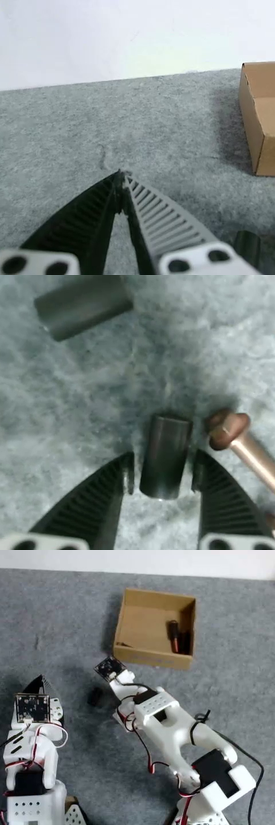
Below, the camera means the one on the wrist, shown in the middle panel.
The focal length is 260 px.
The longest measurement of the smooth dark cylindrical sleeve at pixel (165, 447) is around 4.2 cm.
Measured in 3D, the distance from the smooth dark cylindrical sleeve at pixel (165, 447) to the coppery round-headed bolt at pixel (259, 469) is 5.0 cm.
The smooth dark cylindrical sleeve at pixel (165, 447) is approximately 2.0 cm in width.
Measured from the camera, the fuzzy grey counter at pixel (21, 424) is 13.1 cm away.
